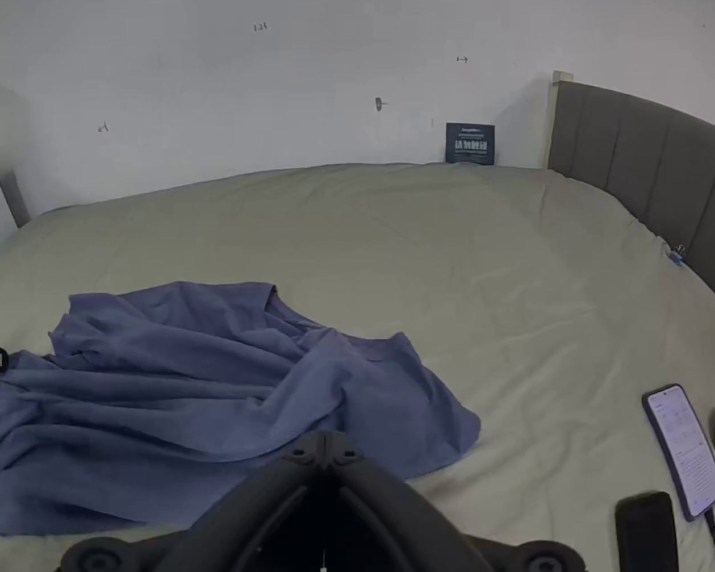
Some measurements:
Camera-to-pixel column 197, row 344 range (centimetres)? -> 28.2
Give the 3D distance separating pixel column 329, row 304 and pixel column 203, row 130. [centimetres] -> 85.7
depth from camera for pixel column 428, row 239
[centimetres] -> 52.7
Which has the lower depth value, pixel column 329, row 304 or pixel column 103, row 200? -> pixel column 329, row 304
